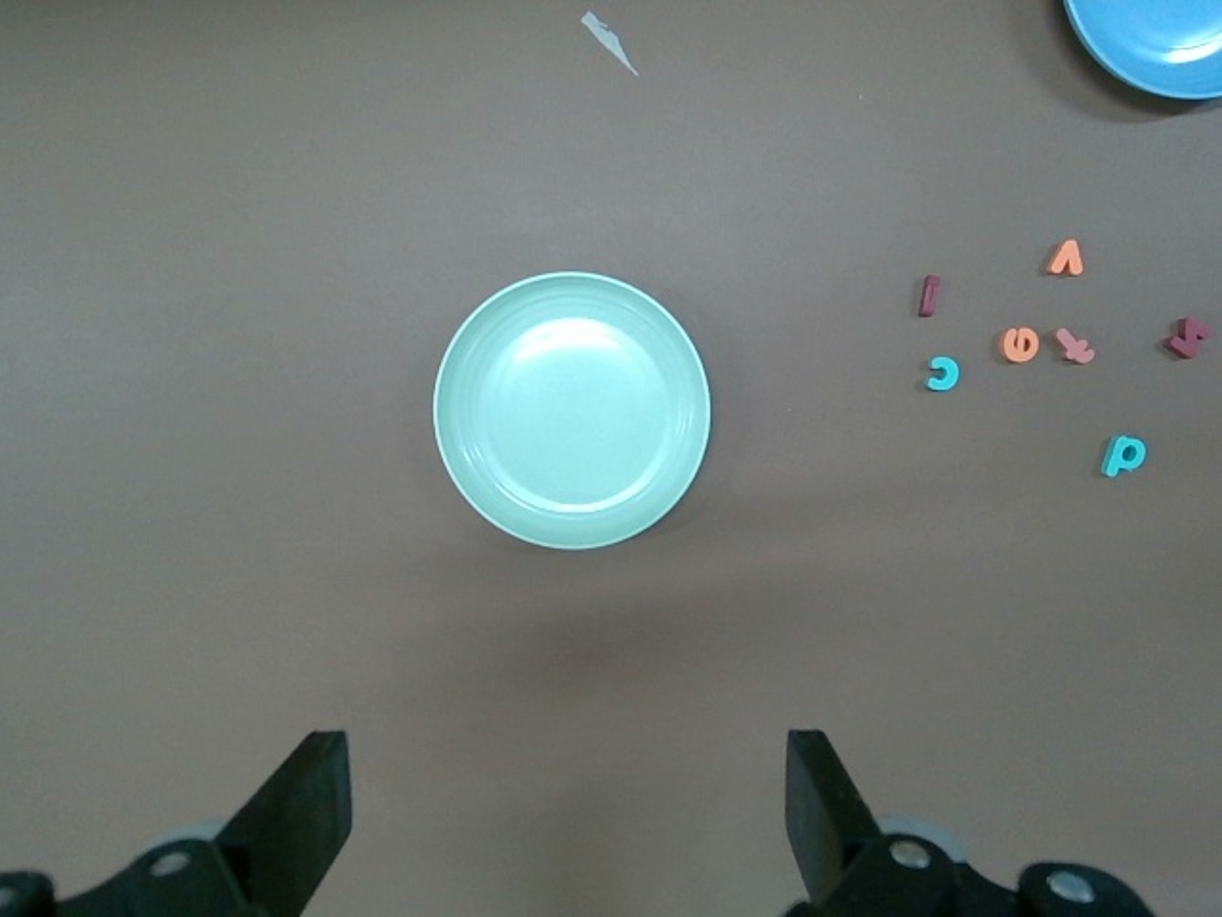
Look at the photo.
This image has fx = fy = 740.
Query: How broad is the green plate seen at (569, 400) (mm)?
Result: 196 mm
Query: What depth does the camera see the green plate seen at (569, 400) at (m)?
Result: 0.546 m
